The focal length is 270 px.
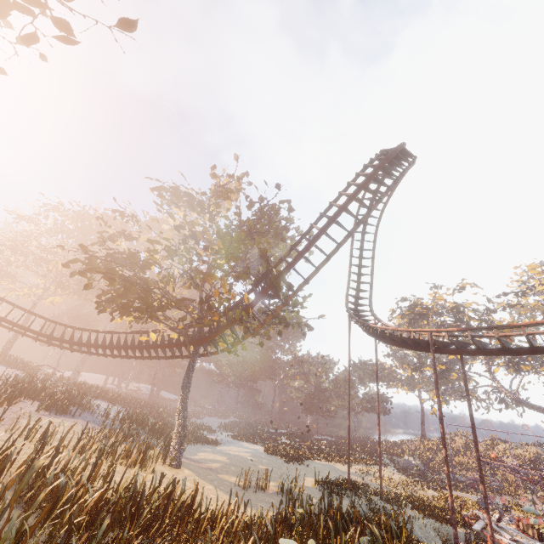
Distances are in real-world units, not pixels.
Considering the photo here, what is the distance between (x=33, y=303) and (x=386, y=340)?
4727cm

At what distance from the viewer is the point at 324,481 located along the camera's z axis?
18625 mm

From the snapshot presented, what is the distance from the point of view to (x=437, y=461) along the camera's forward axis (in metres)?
39.9

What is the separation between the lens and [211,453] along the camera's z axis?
76.2 ft

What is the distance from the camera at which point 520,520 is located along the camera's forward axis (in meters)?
16.4

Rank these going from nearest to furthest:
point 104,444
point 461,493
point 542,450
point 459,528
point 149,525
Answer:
point 149,525, point 104,444, point 459,528, point 461,493, point 542,450

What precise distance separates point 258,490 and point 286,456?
10.7 meters

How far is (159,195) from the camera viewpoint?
641 inches

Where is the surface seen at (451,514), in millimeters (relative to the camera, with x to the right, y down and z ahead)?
(7038, 9500, 10648)

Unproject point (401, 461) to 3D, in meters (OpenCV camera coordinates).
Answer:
(17.83, 26.01, 37.41)

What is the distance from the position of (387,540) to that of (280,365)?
2398 inches

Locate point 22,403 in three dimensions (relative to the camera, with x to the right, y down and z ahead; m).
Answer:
(-15.68, 8.25, 17.09)

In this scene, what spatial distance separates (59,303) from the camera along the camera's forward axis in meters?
65.0

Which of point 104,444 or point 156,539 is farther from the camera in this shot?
point 104,444

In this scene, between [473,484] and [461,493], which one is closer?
[461,493]

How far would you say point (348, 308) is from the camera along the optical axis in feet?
76.1

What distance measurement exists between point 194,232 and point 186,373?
9259 millimetres

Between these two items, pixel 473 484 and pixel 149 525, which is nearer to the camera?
pixel 149 525

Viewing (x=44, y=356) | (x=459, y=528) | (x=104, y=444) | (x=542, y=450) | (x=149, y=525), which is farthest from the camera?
(x=44, y=356)

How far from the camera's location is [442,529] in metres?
14.9

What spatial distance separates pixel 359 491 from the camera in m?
17.5

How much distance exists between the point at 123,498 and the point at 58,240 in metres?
44.3

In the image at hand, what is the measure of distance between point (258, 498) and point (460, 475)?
35433mm
